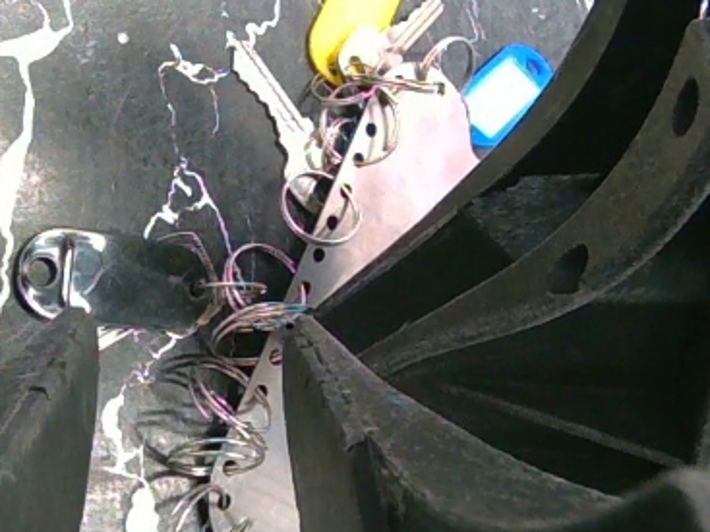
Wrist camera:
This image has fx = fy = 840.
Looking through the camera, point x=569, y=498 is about 75 mm away.
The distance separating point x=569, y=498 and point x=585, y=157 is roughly 112 mm.
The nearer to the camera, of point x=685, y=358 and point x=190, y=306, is point x=685, y=358.
